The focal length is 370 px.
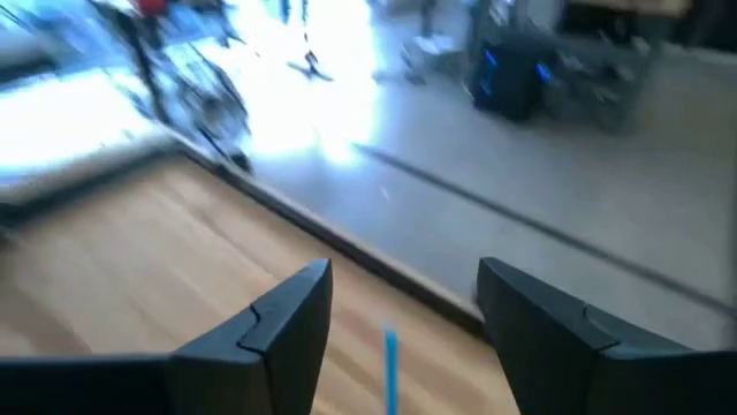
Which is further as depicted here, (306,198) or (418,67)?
(418,67)

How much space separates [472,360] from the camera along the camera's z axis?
471 millimetres

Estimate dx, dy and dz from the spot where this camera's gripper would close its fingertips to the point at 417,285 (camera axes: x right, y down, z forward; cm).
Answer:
(4.9, 9.1, 43.0)

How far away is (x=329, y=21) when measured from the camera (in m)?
4.18

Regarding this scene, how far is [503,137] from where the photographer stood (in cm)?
250.5

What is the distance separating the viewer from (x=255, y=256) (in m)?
0.59

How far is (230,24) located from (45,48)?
292.9 cm

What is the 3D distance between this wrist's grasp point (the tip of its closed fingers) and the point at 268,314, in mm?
50

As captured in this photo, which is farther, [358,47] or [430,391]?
[358,47]

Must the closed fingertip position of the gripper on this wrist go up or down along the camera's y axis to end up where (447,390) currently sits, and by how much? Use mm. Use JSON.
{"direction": "down", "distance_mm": 197}

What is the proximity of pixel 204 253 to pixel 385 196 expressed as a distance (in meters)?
1.46

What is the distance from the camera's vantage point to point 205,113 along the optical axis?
7.167ft

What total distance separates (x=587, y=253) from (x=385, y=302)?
1.55 m

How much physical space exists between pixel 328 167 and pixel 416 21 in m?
3.07

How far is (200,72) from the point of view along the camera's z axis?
257.3 centimetres

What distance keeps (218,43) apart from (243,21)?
0.48 metres

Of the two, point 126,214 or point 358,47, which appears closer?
point 126,214

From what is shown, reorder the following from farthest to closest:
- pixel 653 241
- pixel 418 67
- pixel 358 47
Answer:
1. pixel 358 47
2. pixel 418 67
3. pixel 653 241

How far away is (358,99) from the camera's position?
9.362 ft

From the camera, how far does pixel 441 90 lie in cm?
303.2

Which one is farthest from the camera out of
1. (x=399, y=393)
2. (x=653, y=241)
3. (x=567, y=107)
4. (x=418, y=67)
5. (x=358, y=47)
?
(x=358, y=47)

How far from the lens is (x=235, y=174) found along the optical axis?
2.357 feet

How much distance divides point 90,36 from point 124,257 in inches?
117.54

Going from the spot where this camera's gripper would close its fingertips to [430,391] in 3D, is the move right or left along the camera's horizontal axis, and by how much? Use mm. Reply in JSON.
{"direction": "right", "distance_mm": 53}

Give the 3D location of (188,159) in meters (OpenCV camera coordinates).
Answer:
(-0.394, -0.103, 0.782)

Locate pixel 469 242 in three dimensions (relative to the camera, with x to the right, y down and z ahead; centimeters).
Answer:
(44.0, 15.9, 176.4)

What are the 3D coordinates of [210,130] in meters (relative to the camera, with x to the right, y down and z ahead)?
(-0.966, -0.454, 2.170)
